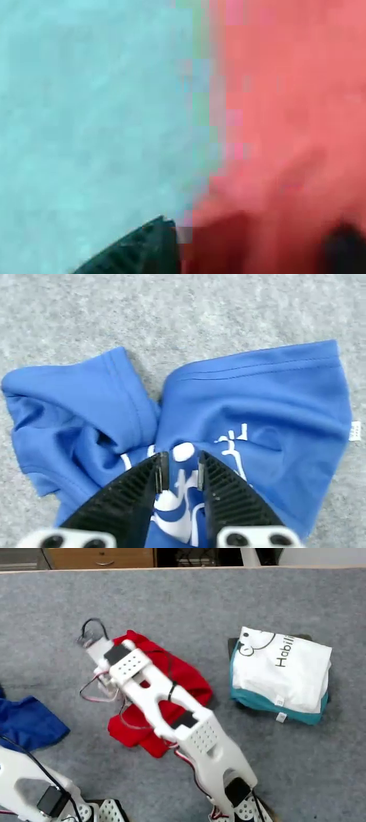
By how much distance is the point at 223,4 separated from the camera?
4.53 inches

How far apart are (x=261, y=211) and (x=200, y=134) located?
26mm

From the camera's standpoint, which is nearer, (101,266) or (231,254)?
(101,266)

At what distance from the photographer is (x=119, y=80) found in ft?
0.401

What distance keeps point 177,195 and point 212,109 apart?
0.026m

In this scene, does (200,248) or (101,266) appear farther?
(200,248)

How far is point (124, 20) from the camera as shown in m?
0.118

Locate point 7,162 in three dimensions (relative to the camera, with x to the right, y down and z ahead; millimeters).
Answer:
(-47, 7, 130)

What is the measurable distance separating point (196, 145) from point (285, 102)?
2.6cm

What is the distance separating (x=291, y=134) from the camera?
0.389ft

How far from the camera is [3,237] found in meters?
0.137

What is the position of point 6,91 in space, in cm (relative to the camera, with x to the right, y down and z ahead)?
(-4.5, -1.1, 12.5)

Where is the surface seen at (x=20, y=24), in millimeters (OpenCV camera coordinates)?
(-39, -27, 120)

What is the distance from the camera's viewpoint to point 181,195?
13.0cm

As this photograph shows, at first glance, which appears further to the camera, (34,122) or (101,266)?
(34,122)

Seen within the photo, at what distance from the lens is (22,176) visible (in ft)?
0.431

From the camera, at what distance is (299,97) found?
116 mm

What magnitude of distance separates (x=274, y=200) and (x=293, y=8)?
0.154ft

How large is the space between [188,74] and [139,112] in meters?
0.016

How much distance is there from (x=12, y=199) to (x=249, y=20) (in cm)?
8.0

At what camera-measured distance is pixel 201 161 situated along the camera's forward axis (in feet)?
0.416
